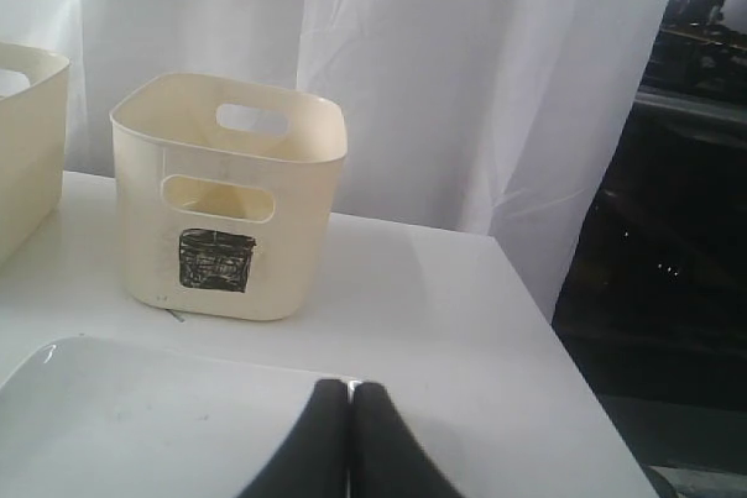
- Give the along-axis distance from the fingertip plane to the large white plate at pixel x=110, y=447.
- 21.3 cm
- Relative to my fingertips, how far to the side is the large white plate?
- Left by 14.4 cm
